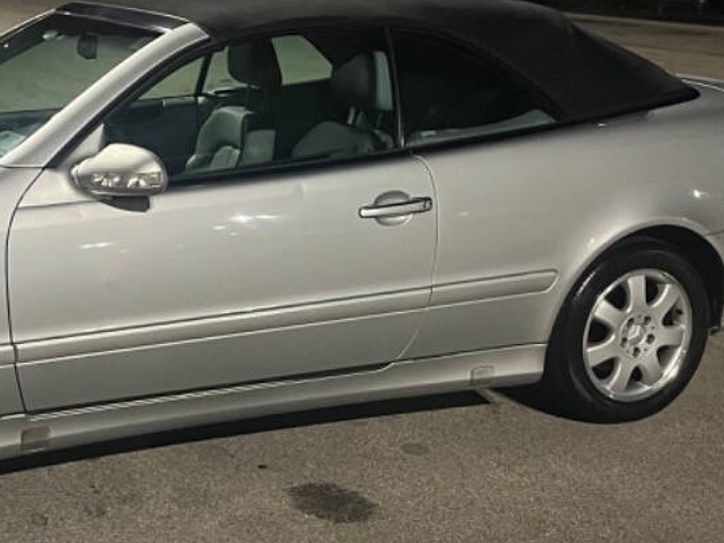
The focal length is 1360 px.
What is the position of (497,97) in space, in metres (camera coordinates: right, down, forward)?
(0.45, -0.58, 4.63)

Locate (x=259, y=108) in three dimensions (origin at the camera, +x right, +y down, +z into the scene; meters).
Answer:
(-0.35, -0.56, 4.69)

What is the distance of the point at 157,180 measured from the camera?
12.3 feet

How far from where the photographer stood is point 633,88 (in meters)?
5.01

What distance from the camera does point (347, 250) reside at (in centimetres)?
415

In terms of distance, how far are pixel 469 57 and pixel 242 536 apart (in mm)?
1765

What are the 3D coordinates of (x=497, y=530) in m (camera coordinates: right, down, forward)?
(0.39, 0.76, 4.10)

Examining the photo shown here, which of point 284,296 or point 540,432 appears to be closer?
point 284,296

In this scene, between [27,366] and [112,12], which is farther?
[112,12]

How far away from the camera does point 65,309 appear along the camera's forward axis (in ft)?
12.2

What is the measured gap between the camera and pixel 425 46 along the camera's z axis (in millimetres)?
4516

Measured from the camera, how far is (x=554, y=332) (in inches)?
185

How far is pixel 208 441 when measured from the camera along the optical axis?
4.64m

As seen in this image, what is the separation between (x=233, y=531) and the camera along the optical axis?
3.96m

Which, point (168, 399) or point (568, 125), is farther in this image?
point (568, 125)

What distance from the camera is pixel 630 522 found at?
4218mm

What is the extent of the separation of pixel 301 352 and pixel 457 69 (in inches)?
44.2

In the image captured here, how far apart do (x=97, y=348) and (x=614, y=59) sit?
2.29m

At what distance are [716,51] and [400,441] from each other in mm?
16856

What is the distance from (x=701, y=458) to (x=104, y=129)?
2.30 meters

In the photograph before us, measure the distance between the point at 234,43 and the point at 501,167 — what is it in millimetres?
957
